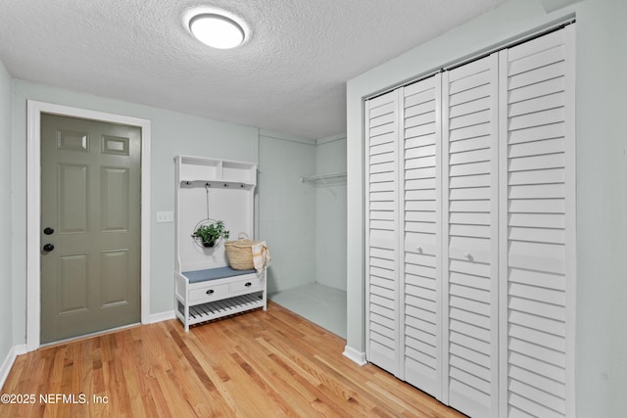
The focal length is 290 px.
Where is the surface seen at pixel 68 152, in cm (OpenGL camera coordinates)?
(-219, 51, -258)

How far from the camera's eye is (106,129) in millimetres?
2760

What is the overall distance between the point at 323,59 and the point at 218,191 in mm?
2084

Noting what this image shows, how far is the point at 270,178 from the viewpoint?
13.3 ft

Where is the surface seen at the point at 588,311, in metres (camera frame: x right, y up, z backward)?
(1.19, -0.45, -1.26)

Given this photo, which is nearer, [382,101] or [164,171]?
[382,101]

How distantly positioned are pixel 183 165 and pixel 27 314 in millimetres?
1840

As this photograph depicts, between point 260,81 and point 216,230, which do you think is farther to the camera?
point 216,230

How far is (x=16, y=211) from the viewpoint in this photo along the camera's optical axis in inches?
92.7

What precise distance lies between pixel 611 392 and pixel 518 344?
13.4 inches

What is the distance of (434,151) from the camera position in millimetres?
1804

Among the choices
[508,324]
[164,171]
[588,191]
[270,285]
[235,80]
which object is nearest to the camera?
[588,191]

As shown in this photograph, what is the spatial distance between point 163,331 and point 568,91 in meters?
3.46

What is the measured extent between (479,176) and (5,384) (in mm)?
3340

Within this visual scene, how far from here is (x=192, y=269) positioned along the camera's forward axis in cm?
325

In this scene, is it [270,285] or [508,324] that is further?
[270,285]

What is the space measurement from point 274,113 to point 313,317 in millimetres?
2298

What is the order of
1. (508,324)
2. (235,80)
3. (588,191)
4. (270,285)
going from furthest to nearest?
(270,285), (235,80), (508,324), (588,191)

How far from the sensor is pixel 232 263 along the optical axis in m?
3.25

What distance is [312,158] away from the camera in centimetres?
451

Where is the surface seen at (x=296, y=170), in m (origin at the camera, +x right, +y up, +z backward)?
(-0.26, 0.57, -4.31)

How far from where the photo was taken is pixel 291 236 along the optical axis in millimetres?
4277

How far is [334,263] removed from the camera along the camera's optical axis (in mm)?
4289
